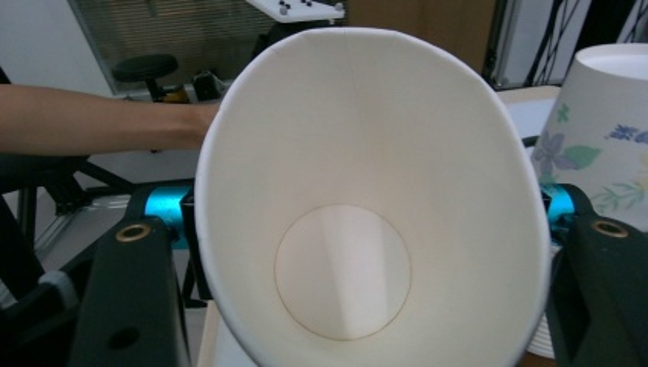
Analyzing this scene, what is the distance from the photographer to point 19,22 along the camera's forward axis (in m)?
1.80

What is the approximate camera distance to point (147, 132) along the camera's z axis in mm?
358

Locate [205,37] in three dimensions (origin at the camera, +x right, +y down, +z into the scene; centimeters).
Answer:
(-77.1, -94.9, 215.8)

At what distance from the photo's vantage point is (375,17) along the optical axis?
1724mm

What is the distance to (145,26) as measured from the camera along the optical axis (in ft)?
6.57

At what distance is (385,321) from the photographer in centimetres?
10.8

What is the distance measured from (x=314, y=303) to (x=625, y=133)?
13.8cm

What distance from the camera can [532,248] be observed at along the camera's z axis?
0.228 feet

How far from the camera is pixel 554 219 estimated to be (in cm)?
7.9

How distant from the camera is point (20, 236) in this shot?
0.45 m

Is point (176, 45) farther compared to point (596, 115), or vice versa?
point (176, 45)

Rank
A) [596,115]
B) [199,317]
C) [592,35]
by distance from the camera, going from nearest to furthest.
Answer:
1. [596,115]
2. [199,317]
3. [592,35]

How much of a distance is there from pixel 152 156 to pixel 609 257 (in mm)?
2147

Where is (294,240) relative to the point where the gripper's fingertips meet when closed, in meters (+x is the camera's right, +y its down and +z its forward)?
(-0.019, 0.014, 0.007)

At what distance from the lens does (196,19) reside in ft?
6.82

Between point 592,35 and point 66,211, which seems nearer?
point 592,35

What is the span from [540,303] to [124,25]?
8.058 ft

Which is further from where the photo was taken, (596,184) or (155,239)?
(596,184)

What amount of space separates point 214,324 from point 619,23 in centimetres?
155.5

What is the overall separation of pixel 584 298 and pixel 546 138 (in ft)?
0.41

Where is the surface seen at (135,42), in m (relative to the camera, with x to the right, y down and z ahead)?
(-1.159, -0.867, 2.028)

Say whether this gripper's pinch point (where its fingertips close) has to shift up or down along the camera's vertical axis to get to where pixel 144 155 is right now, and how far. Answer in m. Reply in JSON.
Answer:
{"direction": "up", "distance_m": 0.170}

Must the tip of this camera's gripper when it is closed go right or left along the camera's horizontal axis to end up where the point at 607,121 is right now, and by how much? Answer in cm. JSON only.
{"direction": "right", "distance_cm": 10.5}

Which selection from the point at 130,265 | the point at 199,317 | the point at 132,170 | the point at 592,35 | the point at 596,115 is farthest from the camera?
the point at 132,170

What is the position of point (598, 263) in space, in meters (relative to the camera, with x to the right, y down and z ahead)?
(0.049, 0.014, 0.059)

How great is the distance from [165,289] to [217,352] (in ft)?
0.74

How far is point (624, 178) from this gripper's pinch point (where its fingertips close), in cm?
11.8
